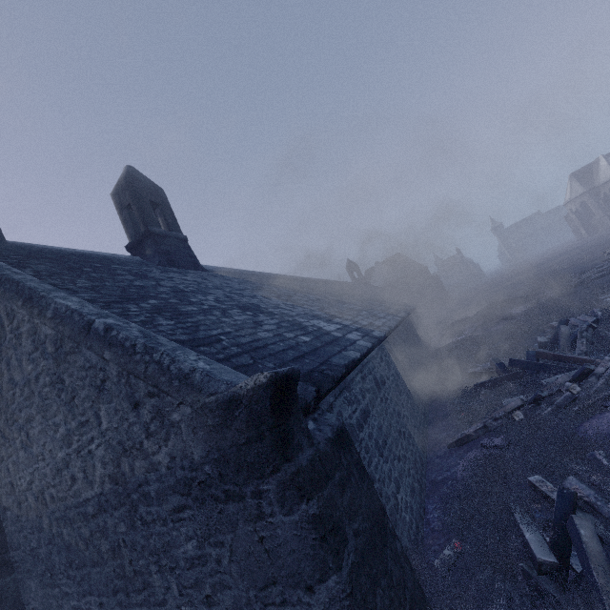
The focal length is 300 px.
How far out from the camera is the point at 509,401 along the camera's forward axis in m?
6.79

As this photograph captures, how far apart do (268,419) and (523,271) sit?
60.2 metres

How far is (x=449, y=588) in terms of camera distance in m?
3.46

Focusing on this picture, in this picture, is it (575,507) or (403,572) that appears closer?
(403,572)

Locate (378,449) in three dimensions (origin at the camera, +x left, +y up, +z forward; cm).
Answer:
(-117, -229, 484)

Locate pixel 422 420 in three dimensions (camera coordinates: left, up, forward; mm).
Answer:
(-3229, -3177, 8367)

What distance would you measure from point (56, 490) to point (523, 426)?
754 cm

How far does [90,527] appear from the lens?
11.7 feet

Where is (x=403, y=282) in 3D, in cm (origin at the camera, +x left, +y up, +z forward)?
(-1580, 359, 4884)

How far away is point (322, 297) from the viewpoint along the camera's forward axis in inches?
525

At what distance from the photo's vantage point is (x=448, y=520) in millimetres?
4262

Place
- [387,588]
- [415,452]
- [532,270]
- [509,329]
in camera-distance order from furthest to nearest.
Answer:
[532,270] > [509,329] > [415,452] > [387,588]

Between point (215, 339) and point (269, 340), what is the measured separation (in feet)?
3.15

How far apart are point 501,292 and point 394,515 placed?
36.9 meters

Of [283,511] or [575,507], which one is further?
[575,507]

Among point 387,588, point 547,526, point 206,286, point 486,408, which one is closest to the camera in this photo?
point 387,588

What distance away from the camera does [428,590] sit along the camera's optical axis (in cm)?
356

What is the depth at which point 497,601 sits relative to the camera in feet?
9.75

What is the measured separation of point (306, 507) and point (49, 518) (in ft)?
12.9

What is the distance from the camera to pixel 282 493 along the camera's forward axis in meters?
2.35

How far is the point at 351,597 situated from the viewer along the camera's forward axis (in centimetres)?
221

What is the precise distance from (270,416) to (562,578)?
321cm

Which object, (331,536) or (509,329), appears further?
(509,329)
